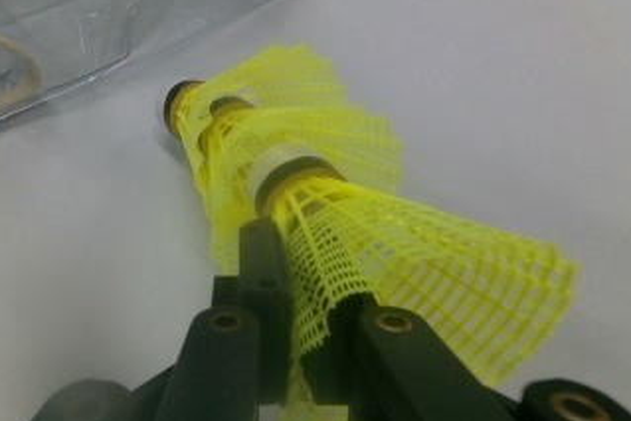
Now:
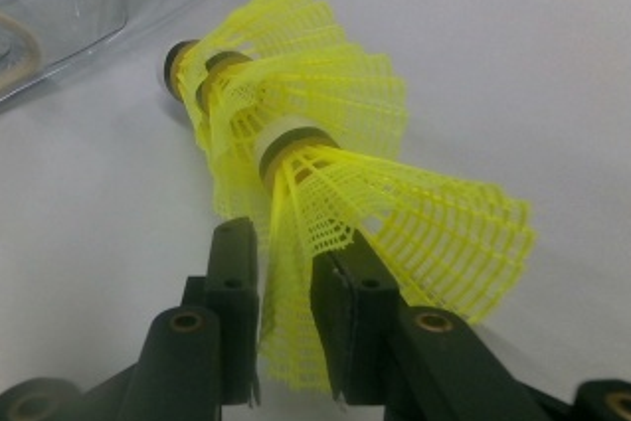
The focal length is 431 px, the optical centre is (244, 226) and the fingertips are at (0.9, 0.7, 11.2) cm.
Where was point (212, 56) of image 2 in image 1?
[215, 99]
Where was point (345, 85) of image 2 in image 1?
[344, 140]
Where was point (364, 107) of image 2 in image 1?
[361, 161]
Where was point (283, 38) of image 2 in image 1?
[285, 88]
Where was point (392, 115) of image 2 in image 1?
[388, 171]
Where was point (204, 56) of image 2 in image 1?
[207, 99]
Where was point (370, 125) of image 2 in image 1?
[364, 178]
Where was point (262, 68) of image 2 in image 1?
[266, 120]
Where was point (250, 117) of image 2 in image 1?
[250, 164]
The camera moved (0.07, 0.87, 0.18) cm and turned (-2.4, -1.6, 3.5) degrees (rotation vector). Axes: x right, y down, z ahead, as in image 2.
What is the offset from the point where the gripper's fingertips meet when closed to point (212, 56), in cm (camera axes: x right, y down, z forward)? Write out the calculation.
Match in image 1: (215, 99)
Lens distortion: small
Corrected for the turn = (215, 99) rotated by (2.4, 1.6, -3.5) degrees = (218, 81)
Parallax in y = 81 − 56 = 25 px
Pixels from centre = 81 − 226 = -145 px
Depth = (focal length × move down − pixels from centre × move ahead) ÷ parallax = (431 × 0.87 − (-145) × 0.18) ÷ 25 = (374.97 − (-26.1)) ÷ 25 = 401.07 ÷ 25 = 16.0 cm
Right of the camera = (x − centre x) × depth ÷ focal length = (212 − 244) × 16.0 ÷ 431 = -1.2 cm
Down from the camera = (y − centre y) × depth ÷ focal length = (56 − 226) × 16.0 ÷ 431 = -6.3 cm
From the fingertips = (right, down, depth) − fingertips = (-1.2, -6.3, 16.0) − (0.9, 0.7, 11.2) = (-2.1, -7.0, 4.8) cm
Would the fingertips close on that exact spot? no
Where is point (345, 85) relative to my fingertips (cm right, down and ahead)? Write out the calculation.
Match in image 1: (344, 140)
Lens distortion: small
Corrected for the turn = (344, 140) rotated by (2.4, 1.6, -3.5) degrees = (352, 114)
Parallax in y = 114 − 85 = 29 px
Pixels from centre = 114 − 226 = -112 px
Depth = (focal length × move down − pixels from centre × move ahead) ÷ parallax = (431 × 0.87 − (-112) × 0.18) ÷ 29 = (374.97 − (-20.16)) ÷ 29 = 395.13 ÷ 29 = 13.6 cm
Right of the camera = (x − centre x) × depth ÷ focal length = (345 − 244) × 13.6 ÷ 431 = 3.2 cm
Down from the camera = (y − centre y) × depth ÷ focal length = (85 − 226) × 13.6 ÷ 431 = -4.4 cm
From the fingertips = (right, down, depth) − fingertips = (3.2, -4.4, 13.6) − (0.9, 0.7, 11.2) = (2.3, -5.1, 2.4) cm
Would the fingertips close on that exact spot? no
